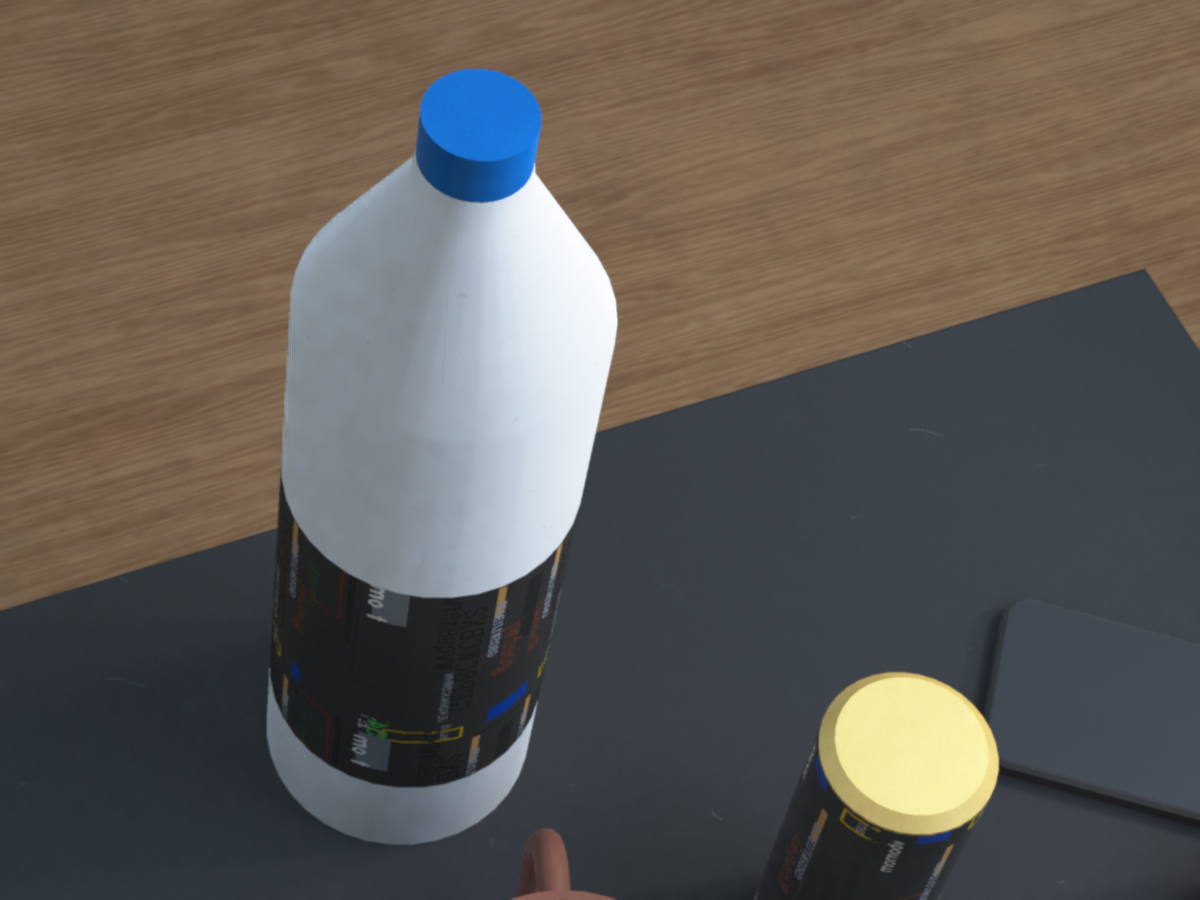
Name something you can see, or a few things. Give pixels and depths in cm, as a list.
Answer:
- bottle [431, 473]: 74.2 cm

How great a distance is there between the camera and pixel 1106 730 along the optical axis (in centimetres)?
96.9

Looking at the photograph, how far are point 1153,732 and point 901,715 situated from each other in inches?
7.41

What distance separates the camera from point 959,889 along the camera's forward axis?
3.071 feet

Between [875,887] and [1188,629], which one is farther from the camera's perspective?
[1188,629]

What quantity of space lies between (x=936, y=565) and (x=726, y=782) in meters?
0.12

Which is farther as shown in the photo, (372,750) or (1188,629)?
(1188,629)

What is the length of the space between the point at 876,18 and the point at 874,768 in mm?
1687

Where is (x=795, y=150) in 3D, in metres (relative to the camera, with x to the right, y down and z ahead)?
(0.162, -0.248, 2.321)

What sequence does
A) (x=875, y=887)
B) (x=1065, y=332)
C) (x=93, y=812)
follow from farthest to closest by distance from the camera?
1. (x=1065, y=332)
2. (x=93, y=812)
3. (x=875, y=887)

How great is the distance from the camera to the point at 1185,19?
2.46 m

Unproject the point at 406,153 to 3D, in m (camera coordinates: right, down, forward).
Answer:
(-0.156, -0.239, 2.267)

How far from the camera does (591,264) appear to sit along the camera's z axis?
2.455 feet

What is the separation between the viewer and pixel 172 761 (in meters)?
0.93

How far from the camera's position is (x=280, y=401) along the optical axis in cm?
211.4

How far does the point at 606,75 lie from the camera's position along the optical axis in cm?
234.2

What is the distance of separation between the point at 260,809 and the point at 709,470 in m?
0.21

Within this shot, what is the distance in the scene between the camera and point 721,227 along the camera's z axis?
2.26 meters
